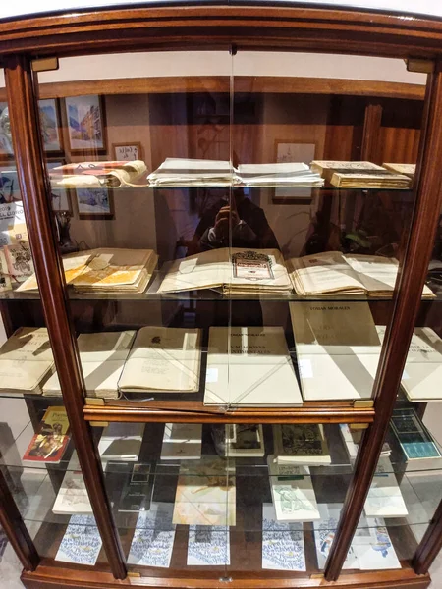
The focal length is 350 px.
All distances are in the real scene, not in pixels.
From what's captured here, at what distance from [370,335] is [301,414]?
1.13 feet

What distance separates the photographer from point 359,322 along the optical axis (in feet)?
3.43

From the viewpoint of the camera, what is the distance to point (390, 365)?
2.70 ft

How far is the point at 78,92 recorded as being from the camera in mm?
869

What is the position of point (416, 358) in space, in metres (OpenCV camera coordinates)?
(0.59, 0.20, 1.06)

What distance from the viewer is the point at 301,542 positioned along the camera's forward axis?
1.29 metres

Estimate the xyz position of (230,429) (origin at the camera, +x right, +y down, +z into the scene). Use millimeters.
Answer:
(31, 447, 1151)

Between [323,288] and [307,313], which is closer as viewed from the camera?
[323,288]

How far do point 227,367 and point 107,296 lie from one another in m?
0.39

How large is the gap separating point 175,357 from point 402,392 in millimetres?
658

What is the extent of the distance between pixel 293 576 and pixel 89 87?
5.41 feet

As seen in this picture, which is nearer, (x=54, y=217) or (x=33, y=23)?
(x=33, y=23)

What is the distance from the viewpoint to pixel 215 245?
1044 mm

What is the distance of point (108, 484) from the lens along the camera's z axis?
46.2 inches

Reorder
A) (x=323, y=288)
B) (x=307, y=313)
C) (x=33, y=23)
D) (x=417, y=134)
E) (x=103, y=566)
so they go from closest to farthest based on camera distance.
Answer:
(x=33, y=23)
(x=417, y=134)
(x=323, y=288)
(x=307, y=313)
(x=103, y=566)

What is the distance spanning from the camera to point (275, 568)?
124 cm

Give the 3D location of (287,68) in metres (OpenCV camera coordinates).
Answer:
(0.16, -0.53, 0.82)

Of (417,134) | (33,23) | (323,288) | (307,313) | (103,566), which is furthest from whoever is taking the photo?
(103,566)

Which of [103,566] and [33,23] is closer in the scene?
[33,23]

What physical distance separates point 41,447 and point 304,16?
135 centimetres

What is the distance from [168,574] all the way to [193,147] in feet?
4.70

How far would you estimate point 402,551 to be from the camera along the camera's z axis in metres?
1.28

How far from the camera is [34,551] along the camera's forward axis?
4.06 ft
